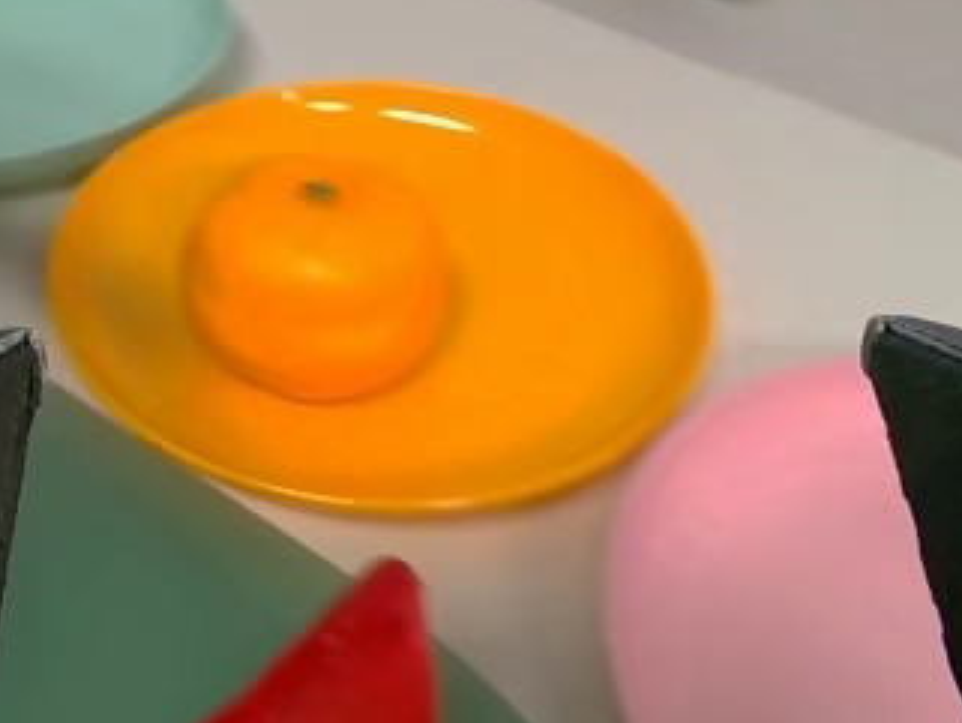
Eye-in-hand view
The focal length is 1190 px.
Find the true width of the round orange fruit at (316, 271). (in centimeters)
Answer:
~7.5 cm
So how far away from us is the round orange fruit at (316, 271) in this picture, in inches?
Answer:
~11.9 in
